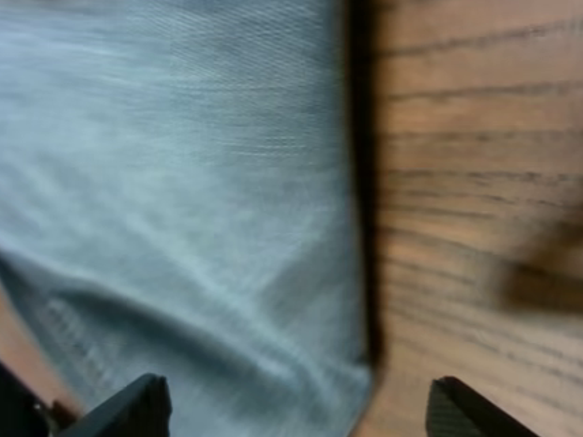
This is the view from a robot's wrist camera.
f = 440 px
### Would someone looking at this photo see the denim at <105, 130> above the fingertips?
Yes

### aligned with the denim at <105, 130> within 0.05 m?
No

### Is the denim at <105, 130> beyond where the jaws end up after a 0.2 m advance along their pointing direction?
No

